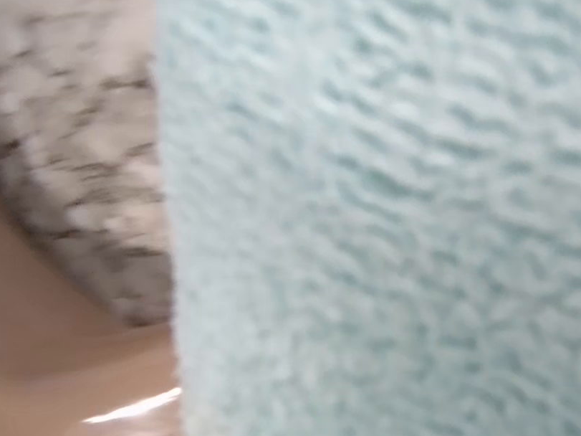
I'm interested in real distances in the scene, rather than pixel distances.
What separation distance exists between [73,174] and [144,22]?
0.049 meters

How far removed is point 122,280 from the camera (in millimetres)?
158

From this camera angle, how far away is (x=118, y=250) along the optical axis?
0.157 meters

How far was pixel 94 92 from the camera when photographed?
14.8cm

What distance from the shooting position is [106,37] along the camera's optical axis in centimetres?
14.1

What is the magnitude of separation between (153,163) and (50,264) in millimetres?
54

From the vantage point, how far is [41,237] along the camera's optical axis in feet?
0.578

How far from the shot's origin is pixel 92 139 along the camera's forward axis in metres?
0.153

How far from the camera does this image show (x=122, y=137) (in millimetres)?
146

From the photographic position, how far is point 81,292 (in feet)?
0.552

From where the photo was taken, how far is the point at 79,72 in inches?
5.88

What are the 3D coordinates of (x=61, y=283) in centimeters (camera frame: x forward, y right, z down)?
(16.9, -6.3, 1.9)

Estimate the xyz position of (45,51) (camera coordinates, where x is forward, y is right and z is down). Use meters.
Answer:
(0.155, -0.060, -0.040)

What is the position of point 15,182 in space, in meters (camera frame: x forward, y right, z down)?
(0.177, -0.077, -0.009)
